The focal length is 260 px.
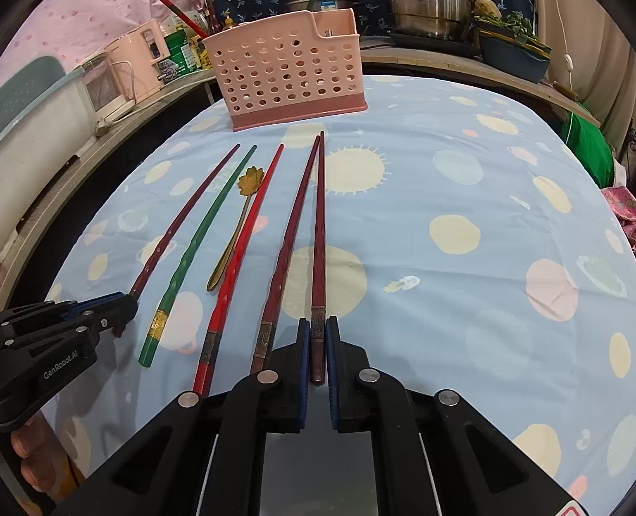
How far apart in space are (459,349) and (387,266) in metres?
0.06

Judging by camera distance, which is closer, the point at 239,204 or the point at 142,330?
the point at 142,330

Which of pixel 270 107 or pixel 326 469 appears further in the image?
pixel 270 107

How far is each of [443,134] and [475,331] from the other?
0.21 metres

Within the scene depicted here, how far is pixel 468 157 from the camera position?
0.20 meters

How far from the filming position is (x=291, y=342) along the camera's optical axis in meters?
0.13

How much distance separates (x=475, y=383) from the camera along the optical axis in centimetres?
9.5

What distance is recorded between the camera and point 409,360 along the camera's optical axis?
11.0cm

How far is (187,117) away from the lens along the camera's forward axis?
0.56 m

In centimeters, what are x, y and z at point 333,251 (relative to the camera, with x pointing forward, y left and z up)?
(15.8, -0.9, 0.4)

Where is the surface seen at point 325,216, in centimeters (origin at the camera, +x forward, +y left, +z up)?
(17.7, -0.5, 2.9)

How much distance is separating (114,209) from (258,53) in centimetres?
26.9

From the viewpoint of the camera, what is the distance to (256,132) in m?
0.29

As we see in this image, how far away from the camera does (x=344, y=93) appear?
10.75 inches

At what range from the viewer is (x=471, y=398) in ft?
0.30

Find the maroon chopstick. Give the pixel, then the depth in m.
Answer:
(320, 234), 0.166 m

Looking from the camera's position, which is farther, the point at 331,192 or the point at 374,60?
the point at 374,60

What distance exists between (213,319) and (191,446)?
0.10 metres
